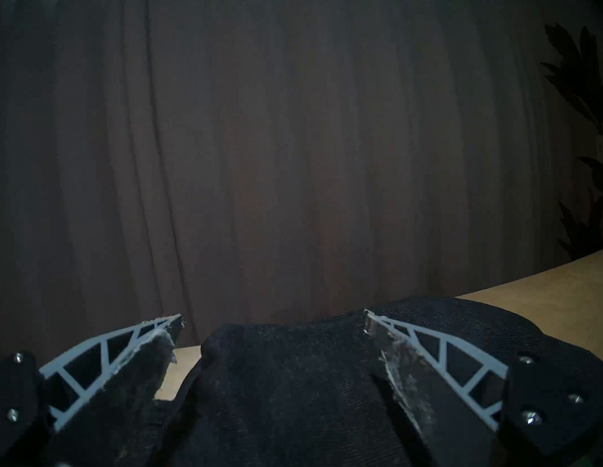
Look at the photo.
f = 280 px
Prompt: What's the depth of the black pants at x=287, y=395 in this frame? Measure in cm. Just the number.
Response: 11.7

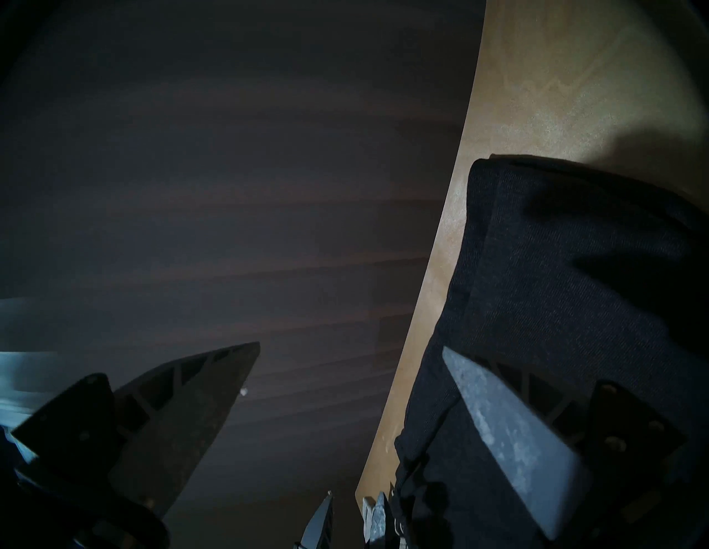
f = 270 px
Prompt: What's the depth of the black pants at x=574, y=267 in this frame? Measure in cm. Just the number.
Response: 14.1

